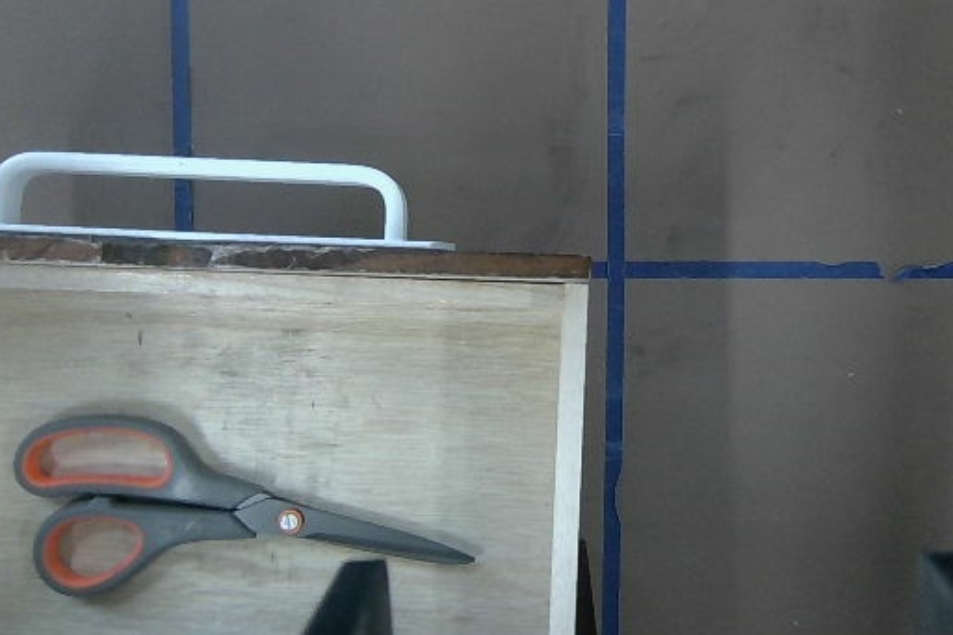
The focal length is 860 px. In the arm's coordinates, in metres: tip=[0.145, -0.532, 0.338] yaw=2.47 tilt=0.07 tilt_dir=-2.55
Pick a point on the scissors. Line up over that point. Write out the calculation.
Scissors: at (190, 496)
Going straight down, the gripper lands at: (592, 340)
Offset right in the image: about -0.177 m
Offset up in the image: about -0.049 m
Image right, in the arm's axes = (cos(yaw), sin(yaw)) = (cos(2.47), sin(2.47)) = (-0.783, 0.622)
Image up, in the arm's axes = (-sin(yaw), cos(yaw)) = (-0.622, -0.783)
Move = offset right * image right + offset up * image up = -0.177 * (-0.783, 0.622) + (-0.049) * (-0.622, -0.783) = (0.169, -0.072) m
New position = tip + move = (0.145, -0.532) + (0.169, -0.072) = (0.314, -0.604) m
Distance to move = sqrt(0.169^2 + (-0.072)^2) = 0.184 m
Lined up already (within 0.02 m)? 0.184 >= 0.02, so no
